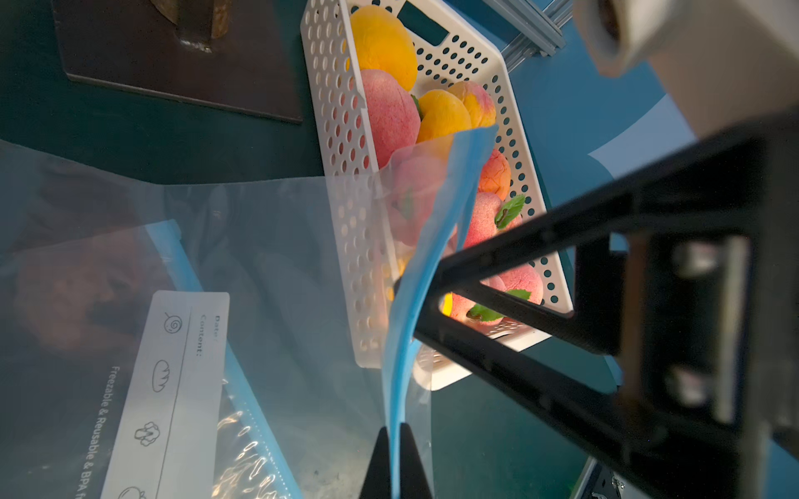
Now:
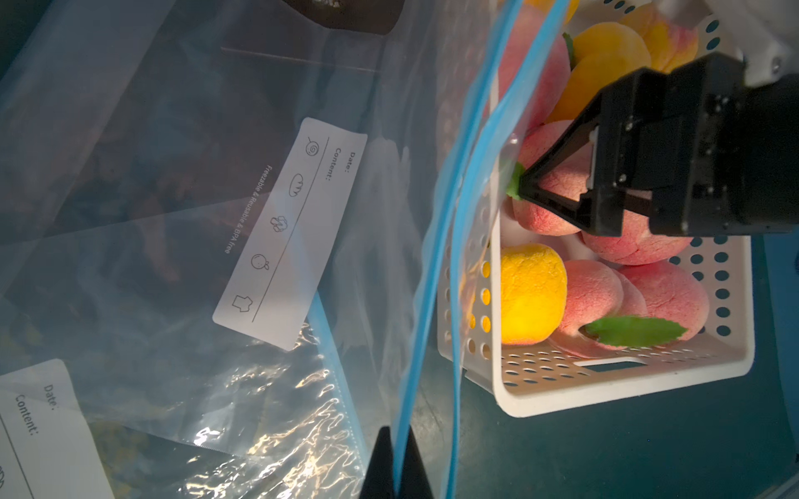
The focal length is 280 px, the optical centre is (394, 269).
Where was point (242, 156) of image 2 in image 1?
[101, 186]
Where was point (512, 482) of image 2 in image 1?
[443, 472]
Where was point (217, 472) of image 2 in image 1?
out of view
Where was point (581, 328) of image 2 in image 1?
[467, 313]
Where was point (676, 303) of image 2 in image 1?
[523, 283]
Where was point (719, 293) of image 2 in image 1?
[545, 270]
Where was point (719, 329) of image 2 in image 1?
[552, 299]
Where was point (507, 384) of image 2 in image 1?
[420, 365]
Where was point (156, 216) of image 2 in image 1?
out of view
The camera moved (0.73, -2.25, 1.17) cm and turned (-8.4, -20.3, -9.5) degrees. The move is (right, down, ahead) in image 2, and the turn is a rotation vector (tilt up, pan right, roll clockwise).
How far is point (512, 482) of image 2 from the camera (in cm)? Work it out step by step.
Same point in image 1: (443, 472)
Lens distortion: small, but non-square pixels can throw off triangulation
Estimated depth ≈ 23.8 cm
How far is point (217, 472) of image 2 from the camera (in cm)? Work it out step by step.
Same point in image 1: out of view, so can't triangulate
Estimated depth ≈ 16.8 cm
